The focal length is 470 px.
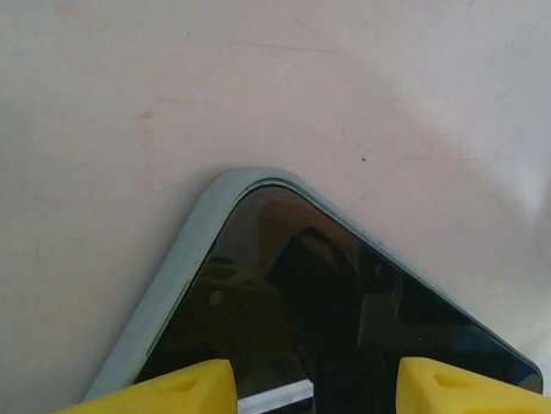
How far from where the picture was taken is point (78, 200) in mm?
88

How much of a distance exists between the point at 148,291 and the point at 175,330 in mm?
11

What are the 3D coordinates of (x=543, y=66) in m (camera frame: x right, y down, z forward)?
(0.108, -0.056, 0.180)

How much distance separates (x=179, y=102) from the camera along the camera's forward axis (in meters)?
0.097

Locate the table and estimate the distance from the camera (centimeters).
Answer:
(163,44), 9.4 centimeters

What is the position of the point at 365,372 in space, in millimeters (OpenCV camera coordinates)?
(24, 43, 121)

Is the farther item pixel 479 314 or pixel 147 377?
pixel 479 314

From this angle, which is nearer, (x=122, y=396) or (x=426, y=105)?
(x=122, y=396)

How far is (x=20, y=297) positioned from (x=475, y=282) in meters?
0.142

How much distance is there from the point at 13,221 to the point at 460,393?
0.080 meters

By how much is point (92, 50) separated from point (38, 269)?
0.133 ft

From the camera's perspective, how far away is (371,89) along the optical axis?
12.7 cm

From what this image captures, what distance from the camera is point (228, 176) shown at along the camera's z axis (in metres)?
0.101

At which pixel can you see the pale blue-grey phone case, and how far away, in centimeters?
[173, 278], 9.2 centimeters

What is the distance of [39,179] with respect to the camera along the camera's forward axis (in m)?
0.084

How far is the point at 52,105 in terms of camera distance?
0.275 ft

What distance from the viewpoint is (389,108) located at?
131mm

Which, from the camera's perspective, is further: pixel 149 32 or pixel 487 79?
pixel 487 79

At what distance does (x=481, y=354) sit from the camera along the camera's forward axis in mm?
151
